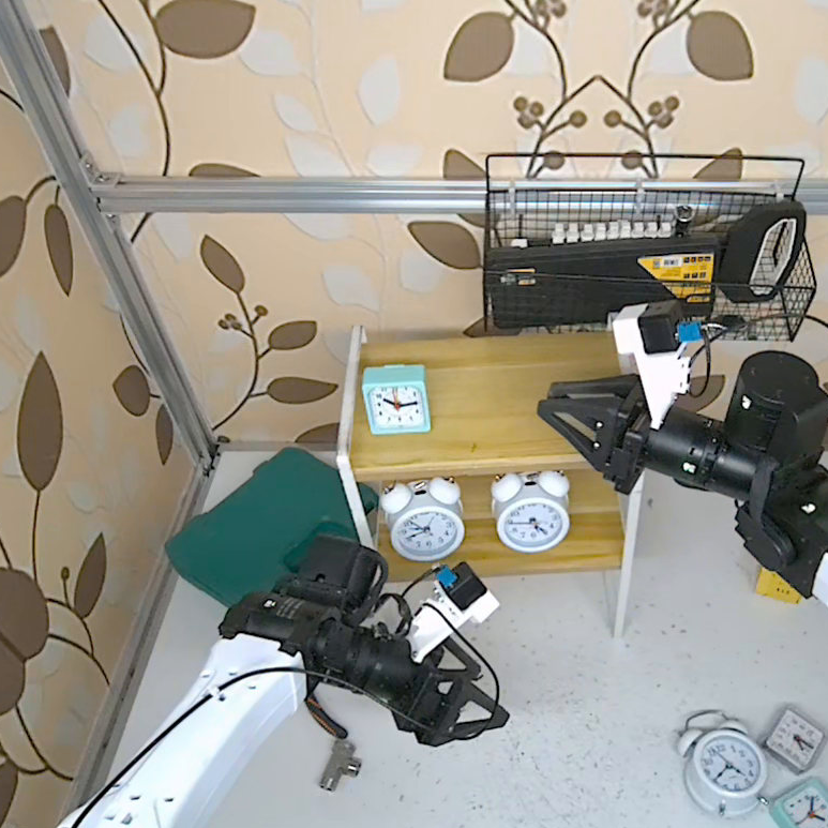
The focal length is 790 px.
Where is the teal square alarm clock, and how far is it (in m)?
(399, 396), 0.758 m
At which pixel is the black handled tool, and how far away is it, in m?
(748, 236), 0.856 m
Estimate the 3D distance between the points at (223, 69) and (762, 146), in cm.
59.7
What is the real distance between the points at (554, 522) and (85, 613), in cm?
59.0
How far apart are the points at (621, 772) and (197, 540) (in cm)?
63.0
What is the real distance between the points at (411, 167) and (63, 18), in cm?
37.2
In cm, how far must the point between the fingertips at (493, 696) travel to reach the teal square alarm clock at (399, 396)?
30.5
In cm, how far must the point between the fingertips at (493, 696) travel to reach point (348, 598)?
19.5
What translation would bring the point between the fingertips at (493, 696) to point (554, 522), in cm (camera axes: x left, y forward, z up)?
-6.3, 10.2, 17.1
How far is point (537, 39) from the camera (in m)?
0.82
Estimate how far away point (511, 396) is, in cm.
81.7
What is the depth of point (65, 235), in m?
0.93
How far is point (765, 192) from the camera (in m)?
0.92
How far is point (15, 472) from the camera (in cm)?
84.3
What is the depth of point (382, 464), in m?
0.76
